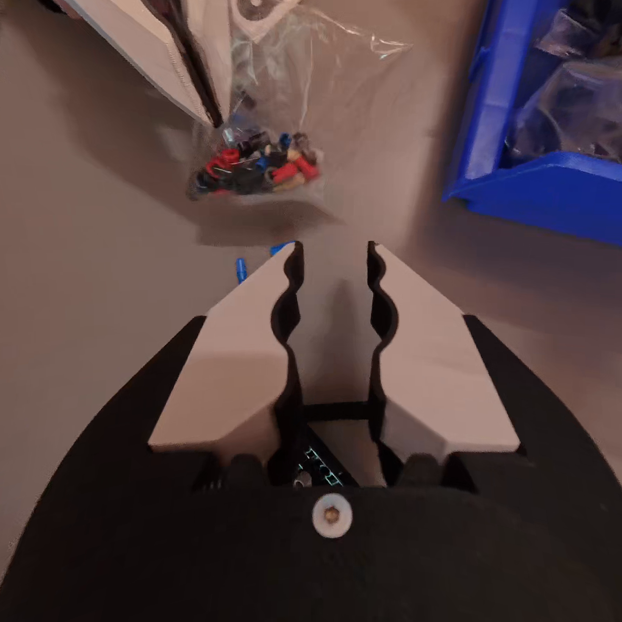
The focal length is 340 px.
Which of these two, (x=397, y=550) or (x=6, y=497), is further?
(x=6, y=497)

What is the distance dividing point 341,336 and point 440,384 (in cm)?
12.4

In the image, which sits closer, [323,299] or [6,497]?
[323,299]

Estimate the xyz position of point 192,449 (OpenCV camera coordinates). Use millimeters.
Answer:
(-21, 25, 67)

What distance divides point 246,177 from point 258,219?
0.06 metres

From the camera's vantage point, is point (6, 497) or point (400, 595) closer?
point (400, 595)

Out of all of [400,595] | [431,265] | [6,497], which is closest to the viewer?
[400,595]

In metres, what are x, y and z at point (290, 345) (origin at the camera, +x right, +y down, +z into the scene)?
(-0.012, 0.019, 0.202)

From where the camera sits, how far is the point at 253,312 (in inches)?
3.77

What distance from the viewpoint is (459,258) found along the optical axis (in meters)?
0.18

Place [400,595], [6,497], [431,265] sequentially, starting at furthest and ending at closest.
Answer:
[6,497] → [431,265] → [400,595]

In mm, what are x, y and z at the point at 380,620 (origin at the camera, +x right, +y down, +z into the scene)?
(8, 36, 44)

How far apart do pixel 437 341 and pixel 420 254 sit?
0.382 ft

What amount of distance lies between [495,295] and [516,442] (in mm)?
142

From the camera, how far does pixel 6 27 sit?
214mm

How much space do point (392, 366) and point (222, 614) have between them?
0.165 ft

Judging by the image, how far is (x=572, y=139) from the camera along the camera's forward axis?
11.8cm

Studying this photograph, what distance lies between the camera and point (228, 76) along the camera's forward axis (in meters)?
0.11

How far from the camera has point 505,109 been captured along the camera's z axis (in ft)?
0.43

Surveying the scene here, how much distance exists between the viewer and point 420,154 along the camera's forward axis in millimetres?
185

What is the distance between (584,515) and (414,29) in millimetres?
234

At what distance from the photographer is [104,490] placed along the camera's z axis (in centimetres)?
6.1

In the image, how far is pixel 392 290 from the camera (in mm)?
102
